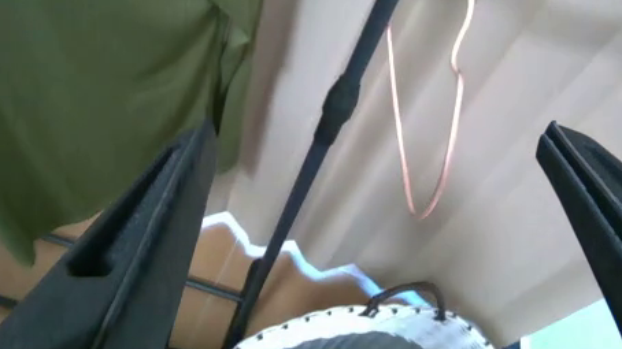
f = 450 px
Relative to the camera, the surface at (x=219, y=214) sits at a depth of 118.9 cm.
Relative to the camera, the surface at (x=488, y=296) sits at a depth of 124.3 cm.
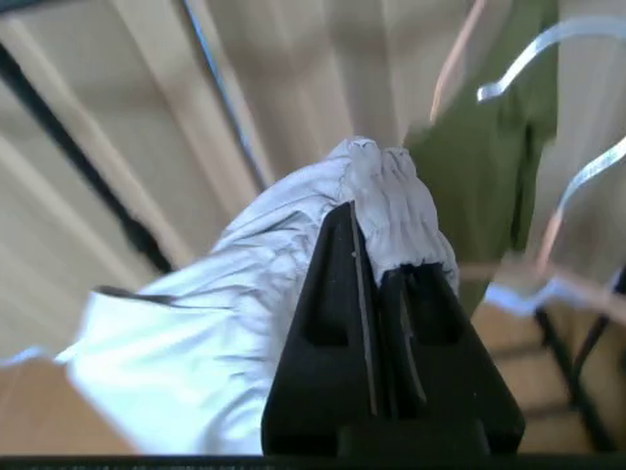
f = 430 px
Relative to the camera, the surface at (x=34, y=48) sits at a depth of 58.4 cm.
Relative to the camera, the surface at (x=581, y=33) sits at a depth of 55.1 cm.
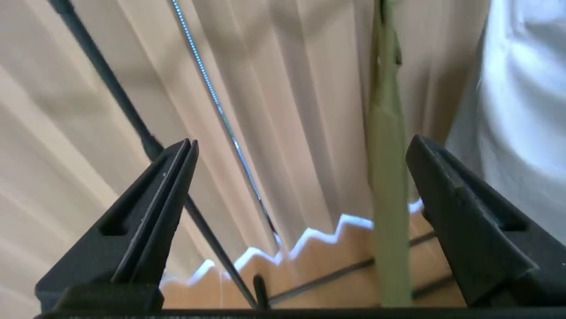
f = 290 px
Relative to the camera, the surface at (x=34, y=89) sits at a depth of 57.7 cm.
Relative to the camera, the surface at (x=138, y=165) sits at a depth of 75.0 cm.
